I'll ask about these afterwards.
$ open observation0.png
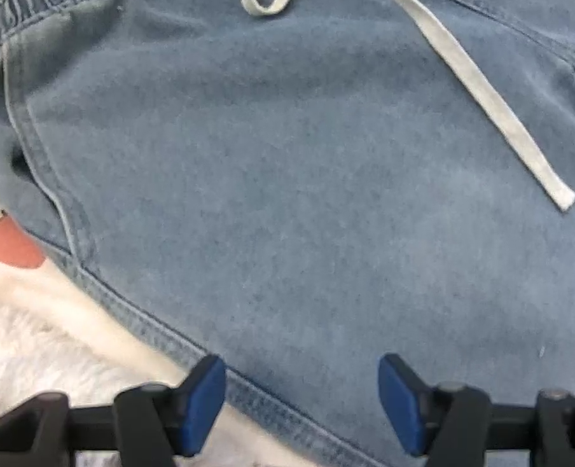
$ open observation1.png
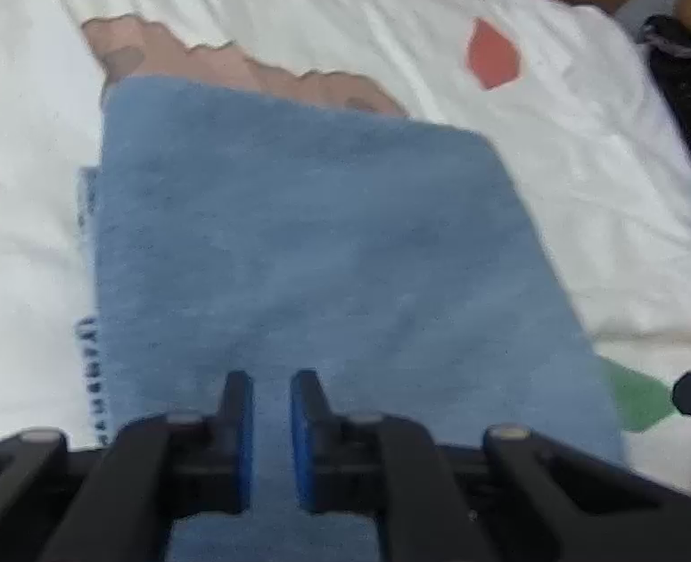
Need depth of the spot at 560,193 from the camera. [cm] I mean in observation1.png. Approx. 38.0 cm
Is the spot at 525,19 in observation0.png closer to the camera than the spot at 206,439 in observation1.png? No
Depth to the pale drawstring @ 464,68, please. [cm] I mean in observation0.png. Approx. 21.3 cm
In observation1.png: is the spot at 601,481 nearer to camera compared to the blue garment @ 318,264 Yes
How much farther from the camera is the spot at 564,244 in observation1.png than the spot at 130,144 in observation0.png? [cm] 15.3 cm
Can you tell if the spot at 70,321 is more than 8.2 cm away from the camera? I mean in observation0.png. Yes
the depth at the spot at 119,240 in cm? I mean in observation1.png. Approx. 20.2 cm
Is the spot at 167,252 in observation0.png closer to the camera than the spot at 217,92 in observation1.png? Yes
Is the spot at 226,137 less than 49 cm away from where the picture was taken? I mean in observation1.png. Yes
